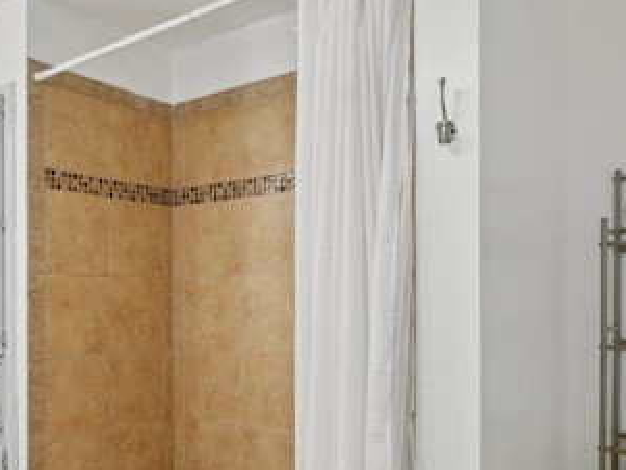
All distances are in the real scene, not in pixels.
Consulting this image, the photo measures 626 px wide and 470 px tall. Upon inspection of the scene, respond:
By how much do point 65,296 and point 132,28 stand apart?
1.24 metres

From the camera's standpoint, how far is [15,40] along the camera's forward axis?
7.50 feet

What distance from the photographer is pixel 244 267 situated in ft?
8.64

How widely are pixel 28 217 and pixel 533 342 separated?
172cm

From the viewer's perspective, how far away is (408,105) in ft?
4.94

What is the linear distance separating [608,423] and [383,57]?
127cm

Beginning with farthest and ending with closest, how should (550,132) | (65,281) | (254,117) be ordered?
(254,117), (65,281), (550,132)

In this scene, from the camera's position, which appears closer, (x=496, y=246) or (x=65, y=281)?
(x=496, y=246)

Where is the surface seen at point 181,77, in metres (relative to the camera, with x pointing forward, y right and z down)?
(2.89, -0.63, -0.74)

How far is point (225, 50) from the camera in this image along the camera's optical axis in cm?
277

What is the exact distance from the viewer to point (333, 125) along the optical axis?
61.4 inches

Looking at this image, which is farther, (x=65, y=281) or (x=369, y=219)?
(x=65, y=281)

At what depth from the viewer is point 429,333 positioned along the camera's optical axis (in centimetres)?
139

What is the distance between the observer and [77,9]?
8.08 ft

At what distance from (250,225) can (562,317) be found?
121cm

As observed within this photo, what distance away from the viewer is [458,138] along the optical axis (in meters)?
1.38

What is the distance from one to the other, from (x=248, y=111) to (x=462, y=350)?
1666 mm

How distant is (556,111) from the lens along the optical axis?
1.99 metres

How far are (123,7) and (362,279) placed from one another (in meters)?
1.71

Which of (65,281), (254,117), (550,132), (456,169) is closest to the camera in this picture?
(456,169)

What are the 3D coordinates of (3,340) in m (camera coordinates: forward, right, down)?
(2.19, -1.21, 0.41)

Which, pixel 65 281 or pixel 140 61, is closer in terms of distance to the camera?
pixel 65 281

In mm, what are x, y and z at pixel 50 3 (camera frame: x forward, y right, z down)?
(2363, -1047, -927)
